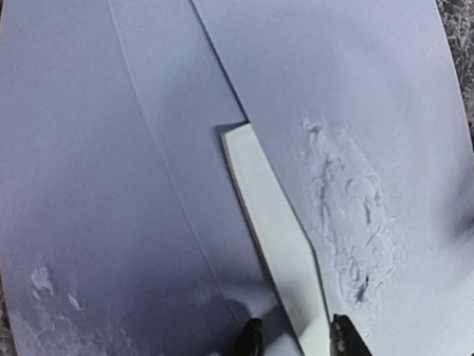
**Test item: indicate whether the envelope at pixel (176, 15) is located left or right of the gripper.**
The envelope at pixel (176, 15)? left.

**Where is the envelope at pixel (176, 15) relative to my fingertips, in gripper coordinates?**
Shift 3.0 centimeters to the left, 8.1 centimeters up and 2.4 centimeters forward.

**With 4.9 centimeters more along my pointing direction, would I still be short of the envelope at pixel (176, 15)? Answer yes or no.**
No

